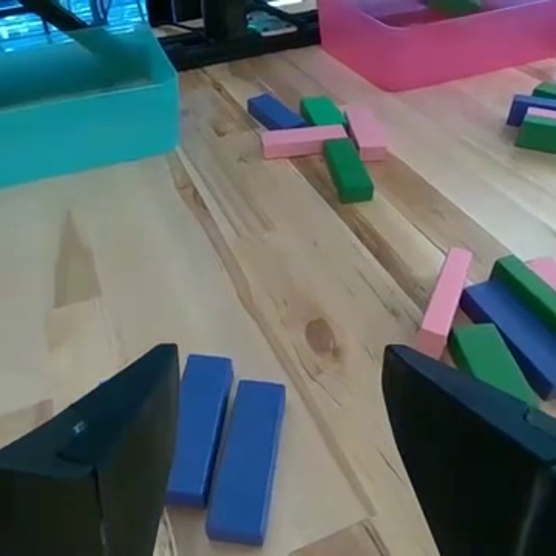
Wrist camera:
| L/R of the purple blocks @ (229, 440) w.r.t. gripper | Left |
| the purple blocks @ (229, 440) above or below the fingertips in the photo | Below |
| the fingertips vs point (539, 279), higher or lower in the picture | Lower |
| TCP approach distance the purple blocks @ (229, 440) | 98 mm |
